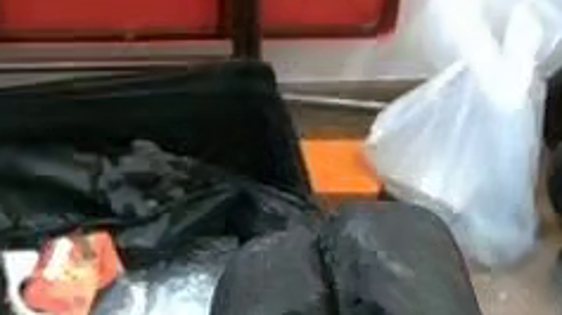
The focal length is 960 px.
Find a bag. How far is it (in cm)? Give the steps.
Pixel: (456, 148)
Edge pixels: (389, 106), (540, 138)
Size in pixels = √((540 - 389)² + (138 - 106)²) = 154 px
Actual size ≈ 22.0 cm
Depth = focal length × actual size / size in pixels = 960 × 22.0 / 154 = 137.1 cm
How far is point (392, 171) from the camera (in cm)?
140.5
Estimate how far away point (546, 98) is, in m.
1.452
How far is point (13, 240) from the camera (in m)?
1.098
